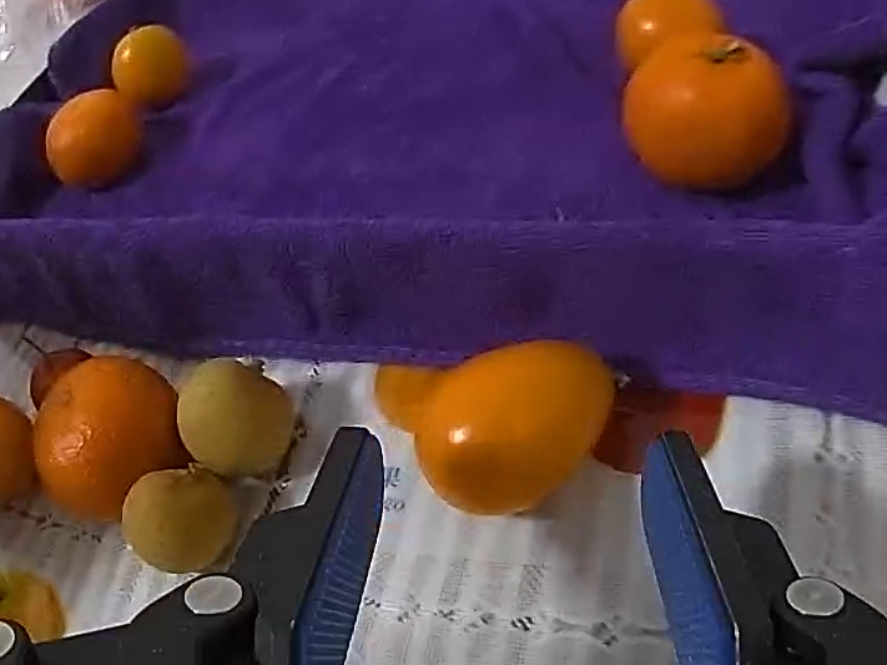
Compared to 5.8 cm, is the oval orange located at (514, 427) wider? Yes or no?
No.

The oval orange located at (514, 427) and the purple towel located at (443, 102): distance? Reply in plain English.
~13.7 cm

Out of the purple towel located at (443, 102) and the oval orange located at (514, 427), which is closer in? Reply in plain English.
That's the oval orange.

